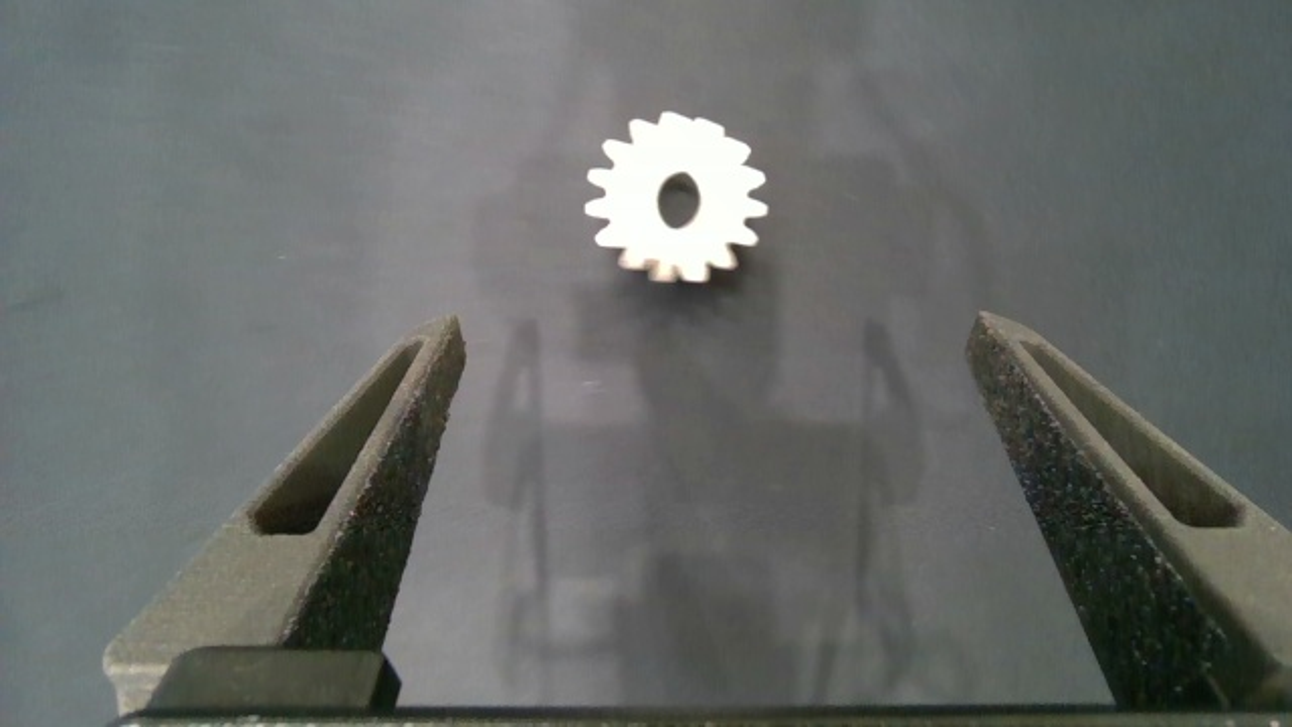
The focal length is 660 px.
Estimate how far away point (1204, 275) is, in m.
0.194
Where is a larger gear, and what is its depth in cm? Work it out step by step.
Location: (679, 148)
Endpoints: (650, 274), (701, 119)
Span in pixels = √((701 − 650)² + (274 − 119)²) = 163 px
Physical span ≈ 4.1 cm
Distance from the camera = focal length × physical span ÷ span in pixels = 660 × 4.1 ÷ 163 = 16.6 cm
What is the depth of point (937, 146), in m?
0.189
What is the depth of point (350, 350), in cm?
19.5
